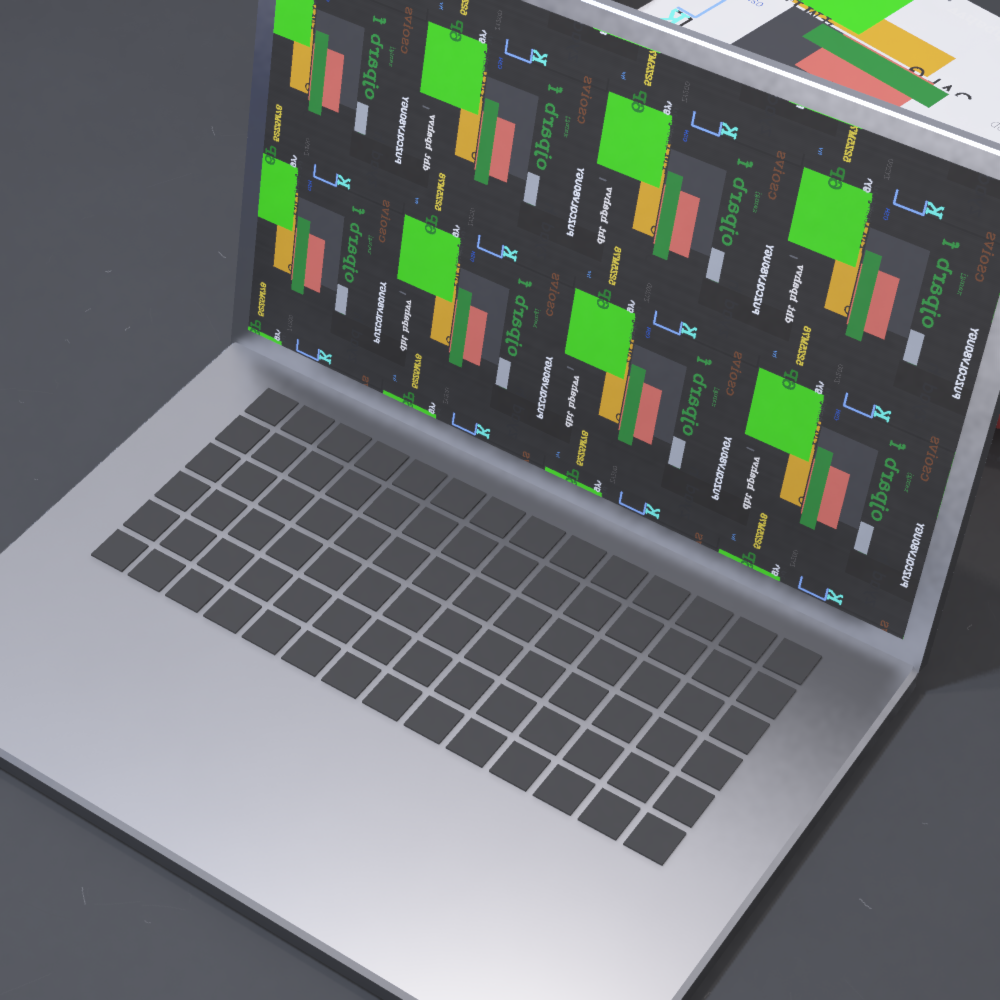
How far does point <693, 46> lie from the point of view of this shot?
A) 82 cm
B) 19 cm
C) 170 cm
D) 39 cm
Answer: A) 82 cm
Which is closer to where the photo was taken from, point <303, 407> or point <687, 934>?
A) point <303, 407>
B) point <687, 934>
Answer: B) point <687, 934>
How far is point <89, 198> from me, looking through this camera?
A) 109 cm
B) 196 cm
Answer: A) 109 cm
